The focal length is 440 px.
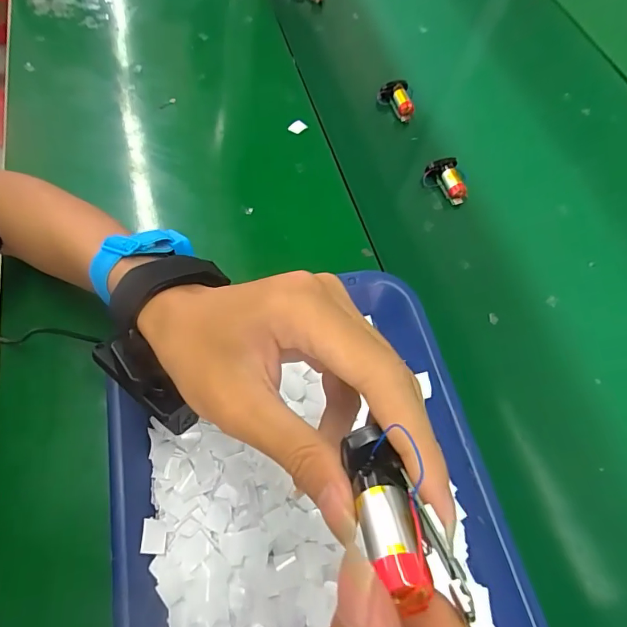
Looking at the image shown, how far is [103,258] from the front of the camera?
0.226m

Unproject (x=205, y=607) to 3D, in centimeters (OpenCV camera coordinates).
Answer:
(-7.0, 18.5, 27.2)

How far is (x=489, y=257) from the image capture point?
0.461 meters

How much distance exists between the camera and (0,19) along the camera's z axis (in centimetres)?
126.6

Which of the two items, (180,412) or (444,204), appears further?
(444,204)

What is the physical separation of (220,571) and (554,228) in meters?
0.441

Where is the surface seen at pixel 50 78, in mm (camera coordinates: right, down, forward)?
(-303, -269, 459)

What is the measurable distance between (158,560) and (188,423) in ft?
0.331

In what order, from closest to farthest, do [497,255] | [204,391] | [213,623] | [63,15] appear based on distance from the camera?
[204,391] → [213,623] → [497,255] → [63,15]

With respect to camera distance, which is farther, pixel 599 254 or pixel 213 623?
pixel 599 254

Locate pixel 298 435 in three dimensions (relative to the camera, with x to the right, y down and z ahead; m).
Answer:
(-0.006, 0.043, 0.157)

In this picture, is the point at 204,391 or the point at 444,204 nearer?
the point at 204,391

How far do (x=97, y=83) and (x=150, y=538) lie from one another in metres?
0.467

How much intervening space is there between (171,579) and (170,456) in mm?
74

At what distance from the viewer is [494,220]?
478mm

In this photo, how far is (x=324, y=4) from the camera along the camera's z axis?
1.982ft

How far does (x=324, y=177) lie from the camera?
0.486 m

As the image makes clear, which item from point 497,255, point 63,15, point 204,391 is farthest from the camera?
point 63,15

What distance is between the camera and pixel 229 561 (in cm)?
28.3

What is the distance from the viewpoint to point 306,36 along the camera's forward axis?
63.3 cm

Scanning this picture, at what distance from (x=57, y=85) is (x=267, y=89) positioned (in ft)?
0.790

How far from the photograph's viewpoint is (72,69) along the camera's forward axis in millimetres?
470

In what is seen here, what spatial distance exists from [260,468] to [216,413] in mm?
157
